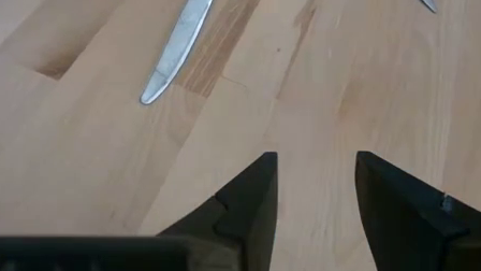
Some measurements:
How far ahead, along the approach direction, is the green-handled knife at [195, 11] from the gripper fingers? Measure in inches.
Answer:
7.3 inches.
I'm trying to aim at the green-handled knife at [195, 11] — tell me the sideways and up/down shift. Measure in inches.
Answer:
Left: 3.1 inches, then up: 1.1 inches.
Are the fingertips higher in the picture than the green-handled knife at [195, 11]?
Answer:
No.
